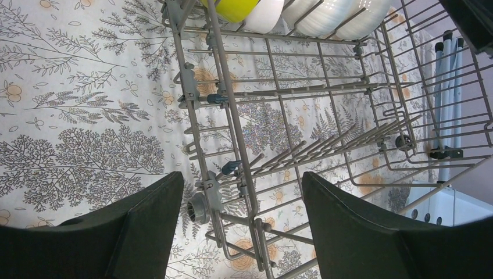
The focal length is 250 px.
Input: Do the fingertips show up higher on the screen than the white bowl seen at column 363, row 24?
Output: no
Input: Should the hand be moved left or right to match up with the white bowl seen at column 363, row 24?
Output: right
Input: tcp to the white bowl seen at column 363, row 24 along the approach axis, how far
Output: 26.9 centimeters
